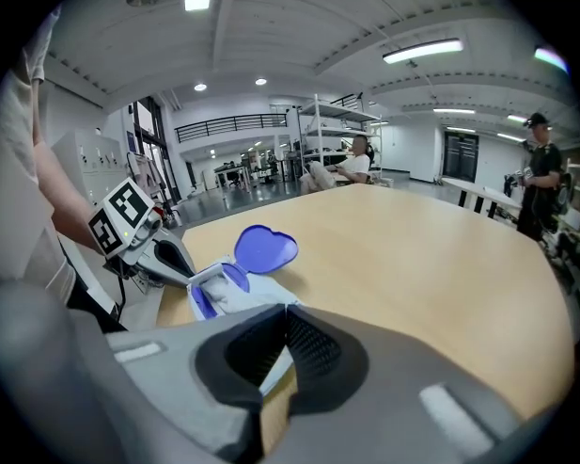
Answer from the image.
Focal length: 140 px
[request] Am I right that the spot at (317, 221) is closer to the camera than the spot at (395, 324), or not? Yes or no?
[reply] no
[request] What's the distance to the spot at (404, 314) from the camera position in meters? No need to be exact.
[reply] ~0.14 m
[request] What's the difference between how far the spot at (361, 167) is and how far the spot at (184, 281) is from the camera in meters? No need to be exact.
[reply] ~1.46 m
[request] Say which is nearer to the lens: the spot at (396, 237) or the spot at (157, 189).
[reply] the spot at (396, 237)
